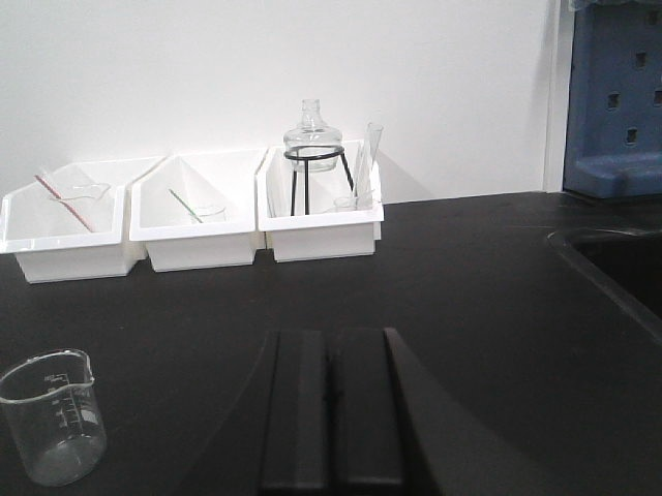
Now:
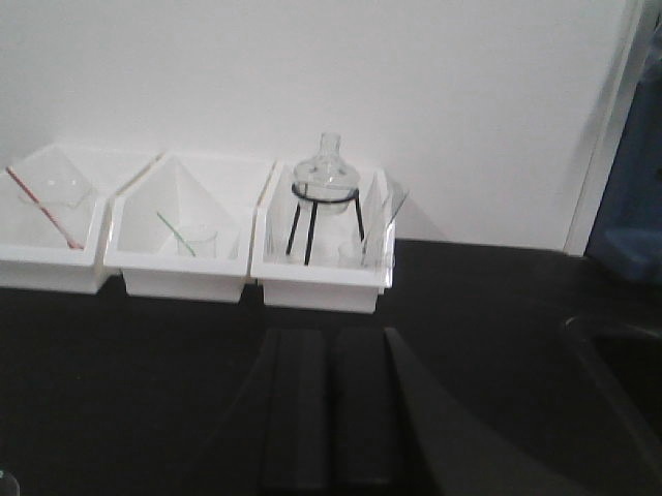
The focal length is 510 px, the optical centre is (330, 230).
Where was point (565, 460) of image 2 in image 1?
[553, 321]
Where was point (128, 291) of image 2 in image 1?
[155, 268]
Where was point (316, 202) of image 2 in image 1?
[306, 159]
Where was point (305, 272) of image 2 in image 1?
[307, 220]
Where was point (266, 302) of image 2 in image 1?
[277, 259]
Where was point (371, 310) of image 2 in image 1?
[371, 251]
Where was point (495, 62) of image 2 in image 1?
[447, 26]
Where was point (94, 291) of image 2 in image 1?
[125, 273]
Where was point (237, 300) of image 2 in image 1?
[251, 261]
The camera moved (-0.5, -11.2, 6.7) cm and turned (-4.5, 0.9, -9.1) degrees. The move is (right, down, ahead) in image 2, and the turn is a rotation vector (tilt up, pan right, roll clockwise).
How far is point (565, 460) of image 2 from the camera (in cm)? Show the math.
Match in image 1: (553, 321)
Lens distortion: small
Corrected for the turn = (553, 321) rotated by (4.5, -0.9, 9.1) degrees = (527, 313)
Parallax in y = 313 - 460 = -147 px
Pixels from centre = 313 - 230 = 83 px
Depth = (focal length · move down - pixels from centre · move ahead) / parallax = (510 · (-11.2) - 83 · 6.7) / (-147) = (-5712 - 556.1) / (-147) = -6268.1 / (-147) = 42.6 cm
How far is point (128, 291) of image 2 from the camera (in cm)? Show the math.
Match in image 1: (155, 268)
Lens distortion: small
Corrected for the turn = (155, 268) rotated by (4.5, -0.9, 9.1) degrees = (145, 199)
Parallax in y = 199 - 291 = -92 px
Pixels from centre = 199 - 230 = -31 px
Depth = (focal length · move down - pixels from centre · move ahead) / parallax = (510 · (-11.2) - (-31) · 6.7) / (-92) = (-5712 - (-207.7)) / (-92) = -5504.3 / (-92) = 59.8 cm
